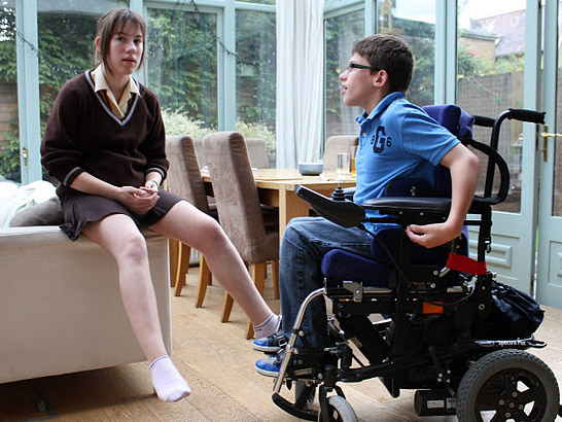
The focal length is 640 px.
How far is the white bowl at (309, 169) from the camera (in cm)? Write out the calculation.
Edges: (298, 168), (323, 168)
Actual size ≈ 13.7 cm
Size in pixels = 323 − 298 = 25 px
Depth = focal length × actual size / size in pixels = 640 × 13.7 / 25 = 350.7 cm
